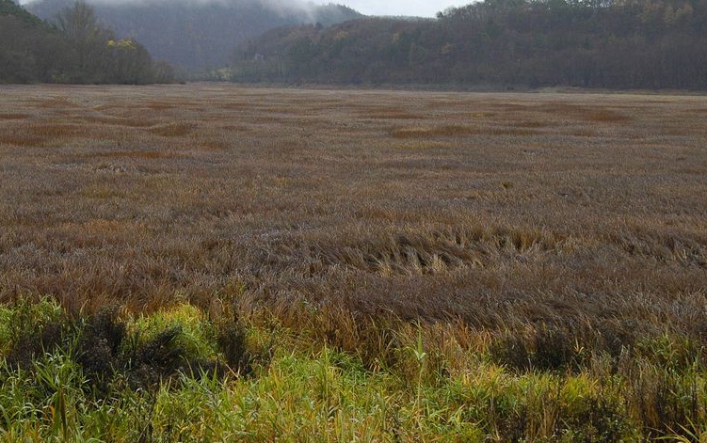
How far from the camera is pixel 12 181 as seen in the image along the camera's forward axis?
1178 cm

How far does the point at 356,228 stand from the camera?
8.23 metres

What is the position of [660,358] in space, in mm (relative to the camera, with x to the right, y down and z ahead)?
(1960, 879, 3848)

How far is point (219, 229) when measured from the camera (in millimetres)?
8327

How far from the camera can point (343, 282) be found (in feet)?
18.9

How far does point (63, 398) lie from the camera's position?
271cm

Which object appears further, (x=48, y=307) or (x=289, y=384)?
(x=48, y=307)

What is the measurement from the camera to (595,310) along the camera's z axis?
15.9ft

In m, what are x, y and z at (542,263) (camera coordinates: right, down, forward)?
(2.05, 0.46, 6.58)

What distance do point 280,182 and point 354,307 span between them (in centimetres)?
822

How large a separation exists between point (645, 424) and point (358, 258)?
14.4ft

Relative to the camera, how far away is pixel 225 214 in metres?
9.54

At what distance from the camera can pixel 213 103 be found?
50118 mm

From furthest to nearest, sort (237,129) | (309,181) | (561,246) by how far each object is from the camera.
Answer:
1. (237,129)
2. (309,181)
3. (561,246)

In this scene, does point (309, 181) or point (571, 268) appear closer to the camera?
point (571, 268)

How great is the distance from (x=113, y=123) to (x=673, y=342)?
1083 inches

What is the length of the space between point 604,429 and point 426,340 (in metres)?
1.49

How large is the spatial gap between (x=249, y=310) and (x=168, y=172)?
10216 mm

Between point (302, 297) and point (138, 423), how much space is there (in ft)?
8.57

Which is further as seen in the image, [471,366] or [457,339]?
[457,339]

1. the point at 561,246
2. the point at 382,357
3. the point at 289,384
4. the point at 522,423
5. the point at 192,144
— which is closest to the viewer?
the point at 522,423

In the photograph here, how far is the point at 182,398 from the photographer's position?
290 cm

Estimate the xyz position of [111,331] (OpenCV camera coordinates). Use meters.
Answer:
(-1.55, 0.71, 3.83)
